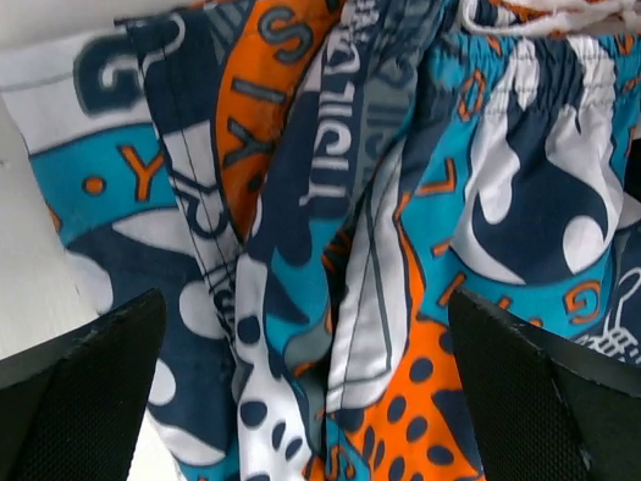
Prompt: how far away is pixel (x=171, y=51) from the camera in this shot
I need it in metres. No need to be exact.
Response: The camera is 0.15 metres from pixel (x=171, y=51).

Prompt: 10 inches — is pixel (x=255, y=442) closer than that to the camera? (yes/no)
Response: Yes

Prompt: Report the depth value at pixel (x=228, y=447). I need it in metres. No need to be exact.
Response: Pixel (x=228, y=447) sits about 0.19 metres away.

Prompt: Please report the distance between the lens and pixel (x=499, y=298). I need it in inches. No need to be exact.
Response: Maybe 8 inches.

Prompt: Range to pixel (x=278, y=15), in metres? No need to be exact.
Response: 0.16 metres from the camera.

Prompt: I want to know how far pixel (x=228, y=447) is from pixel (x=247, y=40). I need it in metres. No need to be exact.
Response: Close to 0.15 metres.

